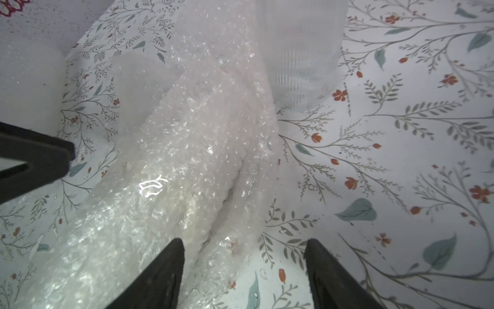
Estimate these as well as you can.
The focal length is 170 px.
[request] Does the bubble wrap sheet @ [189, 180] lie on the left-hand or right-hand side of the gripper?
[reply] It's left for the bubble wrap sheet @ [189, 180].
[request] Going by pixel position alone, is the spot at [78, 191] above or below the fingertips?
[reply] The spot at [78, 191] appears above the fingertips in the photo.
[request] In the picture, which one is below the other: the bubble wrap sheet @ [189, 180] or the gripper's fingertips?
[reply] In the picture, the gripper's fingertips are below the bubble wrap sheet @ [189, 180].
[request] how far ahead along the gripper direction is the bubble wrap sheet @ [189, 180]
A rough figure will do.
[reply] Approx. 5 centimetres.
